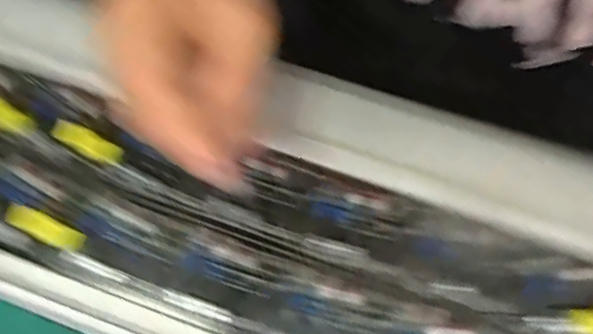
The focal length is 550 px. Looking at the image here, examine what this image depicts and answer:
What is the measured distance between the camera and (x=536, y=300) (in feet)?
0.887

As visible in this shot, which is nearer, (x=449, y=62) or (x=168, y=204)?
(x=168, y=204)

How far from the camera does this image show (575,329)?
0.857 ft

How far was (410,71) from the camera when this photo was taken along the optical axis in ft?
1.495

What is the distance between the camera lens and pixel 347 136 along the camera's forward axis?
0.947 feet

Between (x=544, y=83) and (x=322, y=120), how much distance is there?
240 millimetres

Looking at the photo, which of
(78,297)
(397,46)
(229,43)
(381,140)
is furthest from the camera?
(397,46)

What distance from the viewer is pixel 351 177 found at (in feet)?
0.935

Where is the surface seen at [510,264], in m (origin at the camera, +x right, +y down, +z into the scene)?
(0.103, 0.047, 0.278)

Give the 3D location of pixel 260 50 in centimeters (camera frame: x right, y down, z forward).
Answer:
(-1.5, -5.0, 23.1)

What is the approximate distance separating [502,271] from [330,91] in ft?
0.398

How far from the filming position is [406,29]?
45.0cm

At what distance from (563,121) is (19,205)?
1.262 ft

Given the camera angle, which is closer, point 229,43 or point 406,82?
point 229,43

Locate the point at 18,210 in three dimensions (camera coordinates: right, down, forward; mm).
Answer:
(-139, 21, 269)

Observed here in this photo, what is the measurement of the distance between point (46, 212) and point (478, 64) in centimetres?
34.3

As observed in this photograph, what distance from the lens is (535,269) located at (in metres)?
0.277

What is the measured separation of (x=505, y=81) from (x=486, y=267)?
22.0 cm

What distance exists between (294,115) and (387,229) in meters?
0.073

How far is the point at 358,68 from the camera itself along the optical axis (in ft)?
1.476

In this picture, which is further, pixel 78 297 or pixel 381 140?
pixel 381 140

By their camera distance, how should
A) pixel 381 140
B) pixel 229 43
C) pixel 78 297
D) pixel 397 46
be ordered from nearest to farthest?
pixel 229 43 < pixel 78 297 < pixel 381 140 < pixel 397 46

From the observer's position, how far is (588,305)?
0.887 ft
